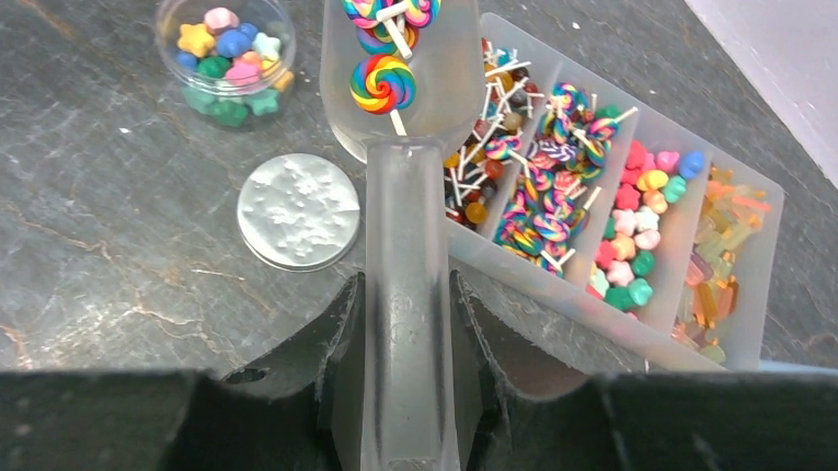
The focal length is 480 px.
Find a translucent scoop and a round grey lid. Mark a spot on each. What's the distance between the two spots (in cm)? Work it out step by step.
Translucent scoop: pixel (406, 440), depth ≈ 12.7 cm
Round grey lid: pixel (297, 199), depth ≈ 32.7 cm
Difference across the image ≈ 11.1 cm
Depth difference = 32.7 - 12.7 = 20.0 cm
Straight-line distance = sqrt(difference across the image^2 + depth difference^2) = sqrt(11.1^2 + 20.0^2) = 22.9 cm
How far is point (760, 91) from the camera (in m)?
0.501
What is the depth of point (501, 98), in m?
0.366
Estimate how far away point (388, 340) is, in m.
0.133
